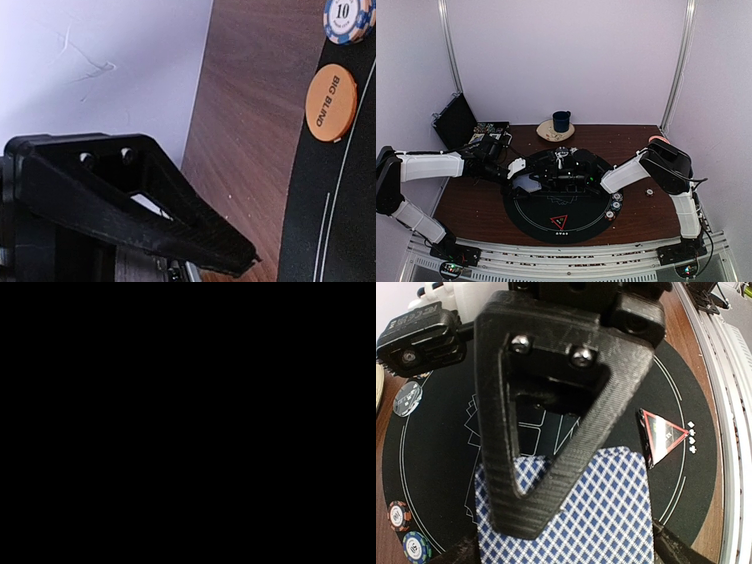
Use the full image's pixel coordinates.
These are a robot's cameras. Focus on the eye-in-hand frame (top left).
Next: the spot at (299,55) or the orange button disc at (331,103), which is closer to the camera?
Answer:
The orange button disc at (331,103)
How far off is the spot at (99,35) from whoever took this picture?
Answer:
Roughly 19.5 inches
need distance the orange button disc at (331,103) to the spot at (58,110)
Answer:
Roughly 17.7 inches
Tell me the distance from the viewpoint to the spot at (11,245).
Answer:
Roughly 4.3 inches
